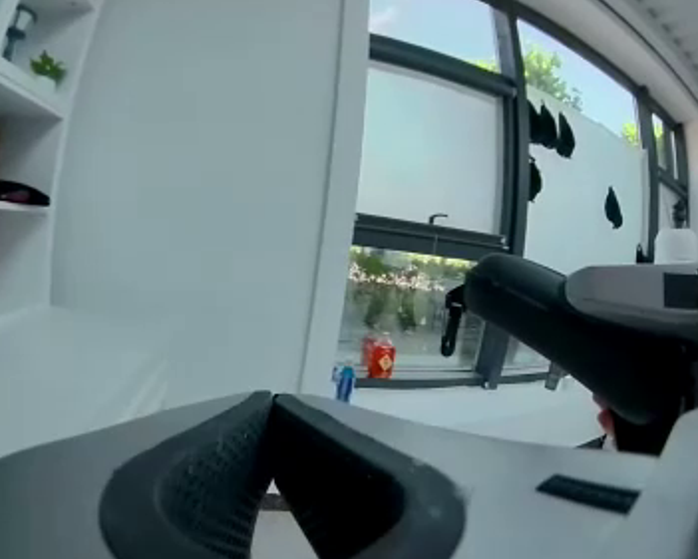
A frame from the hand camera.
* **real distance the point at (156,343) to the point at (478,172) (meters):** 1.55
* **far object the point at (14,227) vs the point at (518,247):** point at (518,247)
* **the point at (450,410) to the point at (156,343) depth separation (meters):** 0.72
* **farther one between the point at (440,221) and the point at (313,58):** point at (440,221)
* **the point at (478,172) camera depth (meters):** 1.46
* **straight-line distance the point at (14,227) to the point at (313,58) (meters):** 1.01
